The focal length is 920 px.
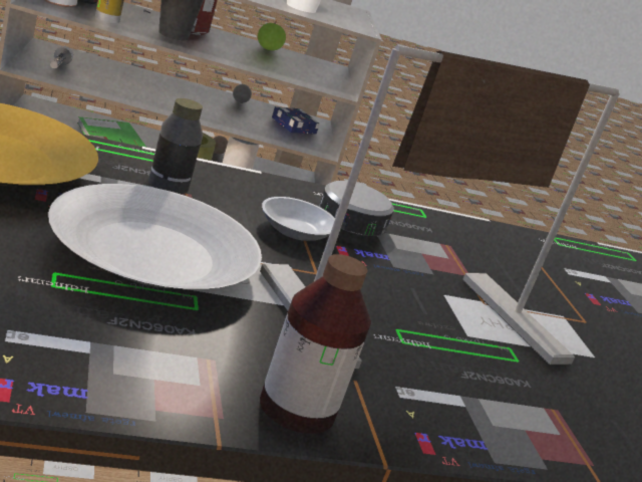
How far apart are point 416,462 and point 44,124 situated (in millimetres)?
585

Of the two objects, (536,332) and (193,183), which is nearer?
(536,332)

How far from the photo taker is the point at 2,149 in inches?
38.27

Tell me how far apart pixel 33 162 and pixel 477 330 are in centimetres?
49.4

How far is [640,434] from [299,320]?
0.377m

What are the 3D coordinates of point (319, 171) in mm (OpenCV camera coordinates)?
(-3, -162, 2139)

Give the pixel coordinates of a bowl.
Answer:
(298, 218)

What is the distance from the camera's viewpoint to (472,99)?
79.6cm

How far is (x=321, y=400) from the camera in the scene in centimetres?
68.2

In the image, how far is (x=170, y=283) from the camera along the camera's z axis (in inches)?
32.33

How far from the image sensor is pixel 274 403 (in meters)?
0.692

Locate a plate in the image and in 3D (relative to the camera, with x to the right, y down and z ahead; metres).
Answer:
[154, 236], at (-0.162, -0.004, 0.898)

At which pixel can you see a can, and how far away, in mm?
[361, 209], 1043 mm

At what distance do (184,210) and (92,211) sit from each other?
0.315 feet

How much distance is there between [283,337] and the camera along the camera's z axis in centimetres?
68.2

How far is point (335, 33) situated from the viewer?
8.272 ft

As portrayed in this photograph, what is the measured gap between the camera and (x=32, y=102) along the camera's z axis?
2075mm

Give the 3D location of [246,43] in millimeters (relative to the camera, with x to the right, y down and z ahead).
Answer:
(-164, -434, 2024)

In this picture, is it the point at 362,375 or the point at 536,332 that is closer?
the point at 362,375

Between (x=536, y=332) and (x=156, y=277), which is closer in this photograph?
(x=156, y=277)
